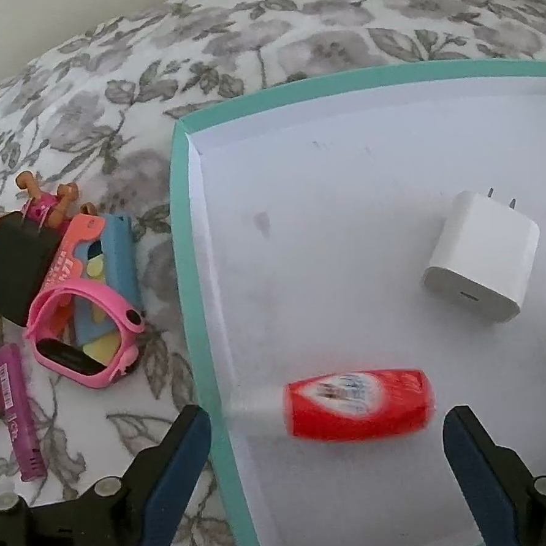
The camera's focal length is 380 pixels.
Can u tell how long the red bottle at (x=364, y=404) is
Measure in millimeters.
roughly 76mm

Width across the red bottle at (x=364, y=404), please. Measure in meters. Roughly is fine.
roughly 0.02m

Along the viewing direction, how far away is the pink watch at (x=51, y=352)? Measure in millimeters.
roughly 148mm

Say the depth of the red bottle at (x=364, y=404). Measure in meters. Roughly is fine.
roughly 0.13m

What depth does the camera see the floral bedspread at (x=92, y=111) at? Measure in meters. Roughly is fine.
roughly 0.22m

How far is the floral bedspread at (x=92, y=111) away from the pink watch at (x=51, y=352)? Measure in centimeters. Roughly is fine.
roughly 20cm

